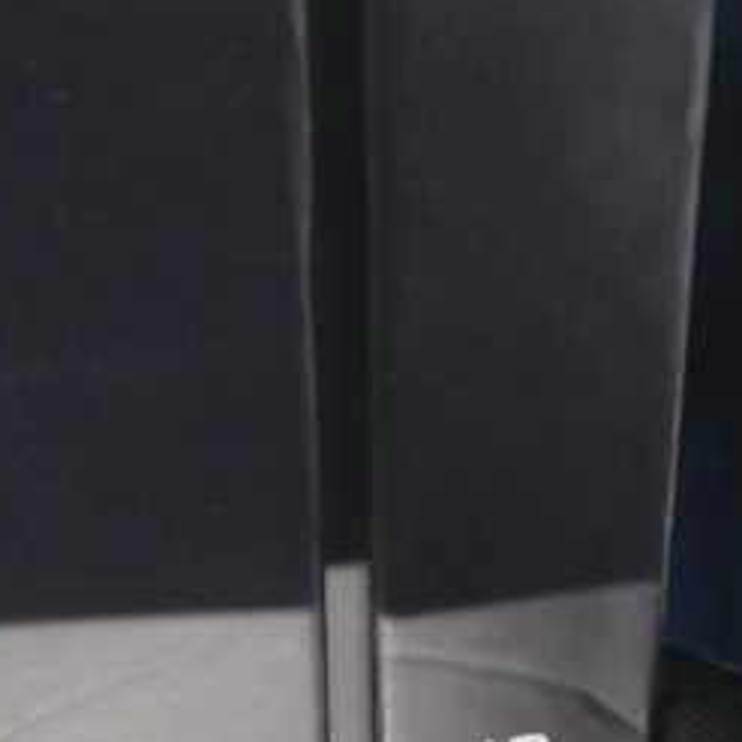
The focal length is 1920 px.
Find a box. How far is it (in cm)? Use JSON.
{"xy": [542, 25], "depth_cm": 11.0}
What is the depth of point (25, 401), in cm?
12.2
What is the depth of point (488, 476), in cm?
12.5
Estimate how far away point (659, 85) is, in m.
0.11
